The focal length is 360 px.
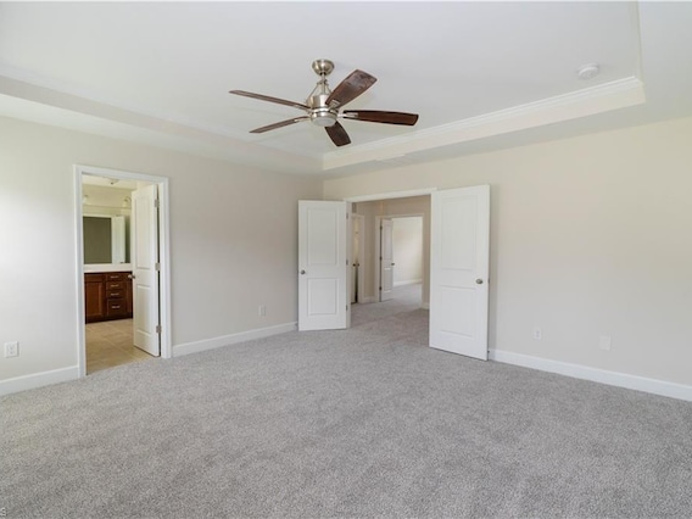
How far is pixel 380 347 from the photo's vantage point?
463 centimetres

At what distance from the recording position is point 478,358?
165 inches

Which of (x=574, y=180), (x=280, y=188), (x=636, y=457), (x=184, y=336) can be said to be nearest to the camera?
(x=636, y=457)

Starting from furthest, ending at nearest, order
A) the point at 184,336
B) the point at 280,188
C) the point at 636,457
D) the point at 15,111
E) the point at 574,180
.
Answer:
the point at 280,188 > the point at 184,336 > the point at 574,180 > the point at 15,111 > the point at 636,457

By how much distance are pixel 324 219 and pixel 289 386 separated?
2.86 metres

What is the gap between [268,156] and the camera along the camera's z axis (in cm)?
458

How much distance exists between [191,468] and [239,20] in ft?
8.79

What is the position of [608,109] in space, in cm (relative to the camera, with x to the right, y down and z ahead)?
(215, -123, 292)

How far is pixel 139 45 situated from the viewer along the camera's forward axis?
2.37m

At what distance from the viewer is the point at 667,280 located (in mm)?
3175

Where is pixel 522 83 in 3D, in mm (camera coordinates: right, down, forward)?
(1427, -1425, 2886)

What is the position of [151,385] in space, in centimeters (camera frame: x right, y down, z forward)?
(-184, 120, 337)

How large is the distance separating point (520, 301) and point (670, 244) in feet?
4.56

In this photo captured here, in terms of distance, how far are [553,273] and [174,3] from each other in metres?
3.97

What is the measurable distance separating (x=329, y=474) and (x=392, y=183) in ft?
12.8

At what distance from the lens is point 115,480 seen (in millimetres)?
2007

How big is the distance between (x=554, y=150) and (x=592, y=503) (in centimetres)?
317

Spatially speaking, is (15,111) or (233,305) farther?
(233,305)

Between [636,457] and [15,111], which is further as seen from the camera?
[15,111]

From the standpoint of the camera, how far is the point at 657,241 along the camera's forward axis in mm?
3206

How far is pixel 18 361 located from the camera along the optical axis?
3.22 metres

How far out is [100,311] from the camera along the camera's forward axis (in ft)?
19.9

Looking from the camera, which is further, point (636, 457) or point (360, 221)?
point (360, 221)
